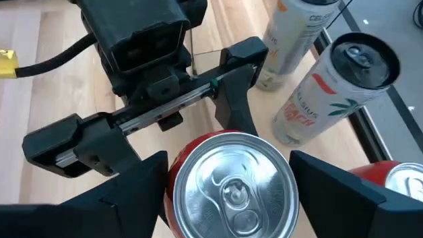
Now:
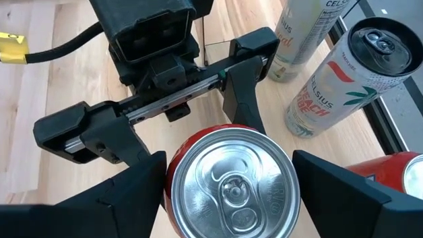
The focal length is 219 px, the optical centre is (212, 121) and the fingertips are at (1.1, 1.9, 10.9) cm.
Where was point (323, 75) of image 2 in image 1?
[308, 86]
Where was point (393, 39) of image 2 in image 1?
[372, 53]
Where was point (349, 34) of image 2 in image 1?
[332, 48]
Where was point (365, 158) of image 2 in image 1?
[351, 166]
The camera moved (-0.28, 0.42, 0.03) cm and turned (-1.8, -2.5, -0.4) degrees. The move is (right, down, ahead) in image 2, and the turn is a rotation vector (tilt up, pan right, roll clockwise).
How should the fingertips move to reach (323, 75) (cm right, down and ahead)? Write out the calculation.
In image 1: (308, 86)
Lens distortion: small
With the camera's turn undone = (308, 86) rotated by (1.8, 2.5, 0.4) degrees = (320, 79)
Parallax in y = 79 - 75 = 4 px, too small to triangulate
Depth by eye: about 20.1 cm
Right of the camera = (x - centre x) * depth / focal length = (323 - 212) * 20.1 / 219 = 10.2 cm
Down from the camera = (y - centre y) * depth / focal length = (75 - 121) * 20.1 / 219 = -4.2 cm
Offset = (right, down, depth) - fingertips = (10.2, -4.2, 20.1) - (1.1, 1.9, 10.9) = (9.1, -6.1, 9.2) cm
Is that point where the fingertips would close? no
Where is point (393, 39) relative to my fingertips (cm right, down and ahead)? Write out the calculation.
In image 1: (372, 53)
Lens distortion: small
With the camera's turn undone = (372, 53) rotated by (1.8, 2.5, 0.4) degrees = (389, 44)
Parallax in y = 44 - 39 = 5 px, too small to triangulate
Depth by eye: about 16.7 cm
Right of the camera: about 14.0 cm
Down from the camera: about -6.3 cm
Offset = (right, down, depth) - fingertips = (14.0, -6.3, 16.7) - (1.1, 1.9, 10.9) = (12.9, -8.2, 5.8) cm
Is that point where the fingertips would close? no
